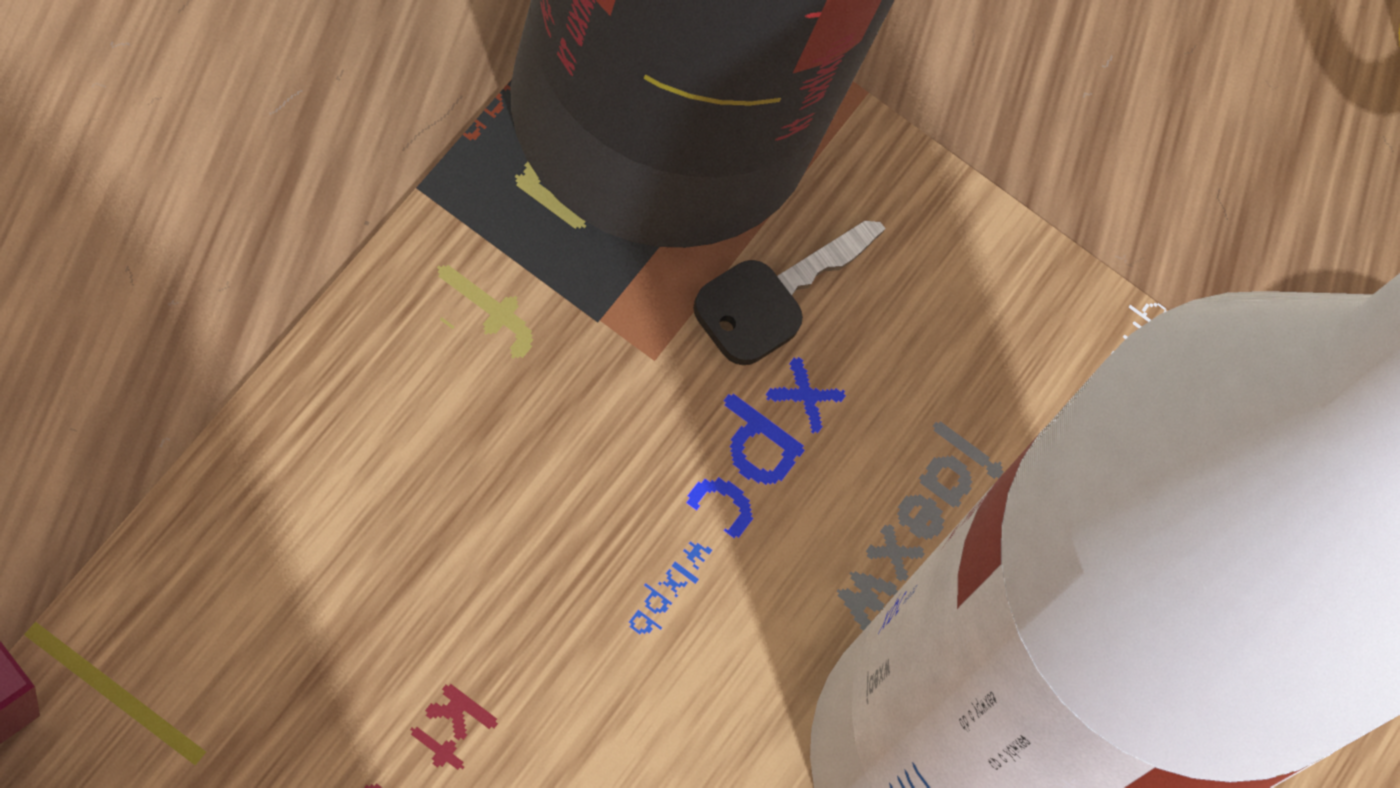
What's the depth to the key at (769, 297) in cm? Leave out the unit.

63.9

What is the true 3D distance from pixel (973, 744) to the key at (769, 297) in cm? Leave out the unit.

16.6

How far is pixel (1223, 304) from me, looking through this camera in cm? Leave out the unit.

43.7

what is distance between pixel (1075, 520) and pixel (764, 53)
(in cm) Leave out the unit.

15.7

For pixel (529, 63) and pixel (1075, 520), whose distance to the camera is larger?

pixel (529, 63)

Can you tell how far pixel (764, 53) is from the camera in cm? Leave out the unit.

55.1

Next: pixel (973, 744) or pixel (323, 320), which is closer to the camera?

pixel (973, 744)

Pixel (956, 141) is how far from the camera in cm? Leave out the unit.

66.9

